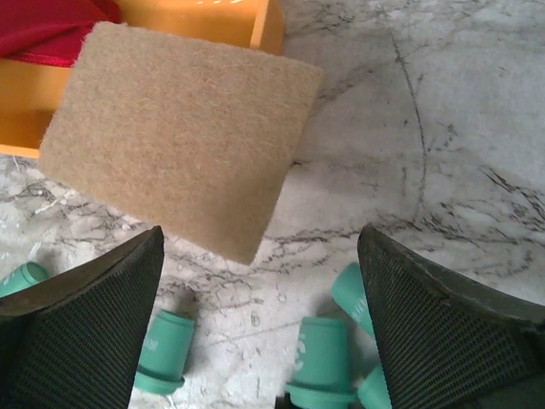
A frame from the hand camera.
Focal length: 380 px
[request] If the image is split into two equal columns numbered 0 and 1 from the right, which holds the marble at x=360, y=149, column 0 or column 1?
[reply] Column 0.
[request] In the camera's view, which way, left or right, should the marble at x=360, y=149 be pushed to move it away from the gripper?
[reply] Right.
